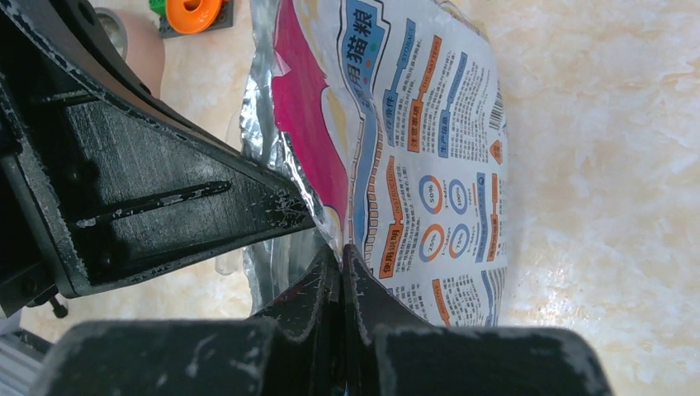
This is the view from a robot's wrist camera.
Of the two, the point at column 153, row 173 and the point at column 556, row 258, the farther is the point at column 556, row 258.
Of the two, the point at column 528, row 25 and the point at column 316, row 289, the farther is the point at column 528, row 25.
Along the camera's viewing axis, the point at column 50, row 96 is 102 mm out.
